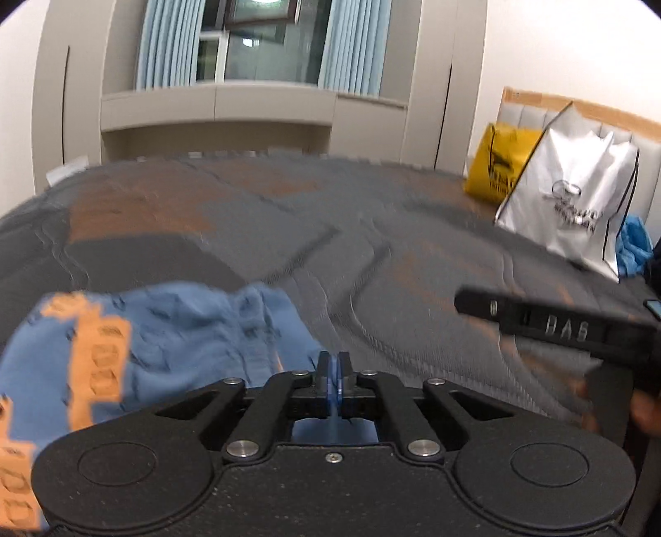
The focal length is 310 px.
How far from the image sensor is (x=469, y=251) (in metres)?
0.449

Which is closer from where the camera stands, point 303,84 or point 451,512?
point 451,512

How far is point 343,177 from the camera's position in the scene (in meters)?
0.845

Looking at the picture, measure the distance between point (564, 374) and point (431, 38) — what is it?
6.749ft

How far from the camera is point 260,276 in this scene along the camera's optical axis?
0.971 feet

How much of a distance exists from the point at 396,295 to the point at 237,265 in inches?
6.50

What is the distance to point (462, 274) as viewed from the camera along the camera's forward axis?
36.8 cm

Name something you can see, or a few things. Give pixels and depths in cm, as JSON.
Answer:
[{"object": "mattress", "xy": [372, 256], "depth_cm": 38.1}]

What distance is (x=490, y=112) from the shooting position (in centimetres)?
164.9

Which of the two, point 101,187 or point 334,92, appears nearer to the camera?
point 101,187

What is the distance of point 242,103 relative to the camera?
1377 millimetres

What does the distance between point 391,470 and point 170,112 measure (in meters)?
1.777

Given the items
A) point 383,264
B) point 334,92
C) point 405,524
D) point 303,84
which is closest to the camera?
point 405,524

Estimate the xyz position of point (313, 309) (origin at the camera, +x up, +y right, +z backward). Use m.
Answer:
(-0.020, -0.019, -0.264)

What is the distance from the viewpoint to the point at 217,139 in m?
1.726

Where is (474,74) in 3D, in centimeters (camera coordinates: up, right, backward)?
(144.5, 95.3, -159.9)

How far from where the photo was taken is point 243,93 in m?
1.348

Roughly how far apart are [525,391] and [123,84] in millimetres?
2264
